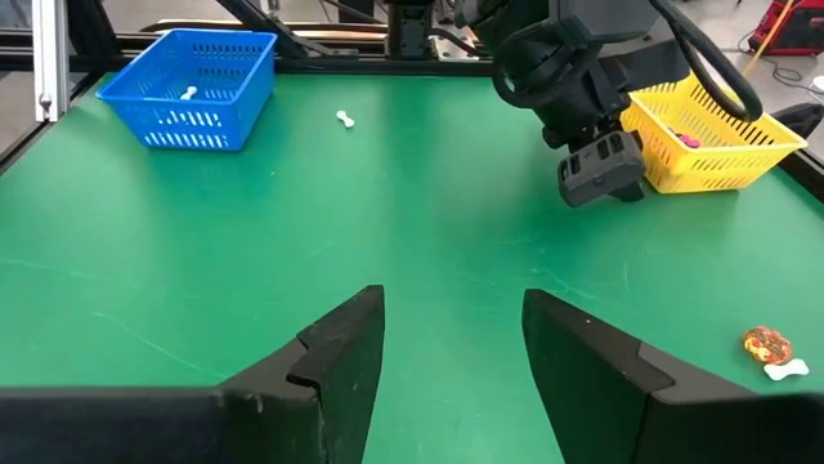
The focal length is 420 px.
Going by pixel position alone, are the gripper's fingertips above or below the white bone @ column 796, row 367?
Above
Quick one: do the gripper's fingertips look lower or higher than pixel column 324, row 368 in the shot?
Higher
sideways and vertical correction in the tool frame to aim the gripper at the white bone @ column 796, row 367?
Right by 0.218m, down by 0.108m
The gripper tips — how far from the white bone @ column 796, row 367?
Around 0.267m
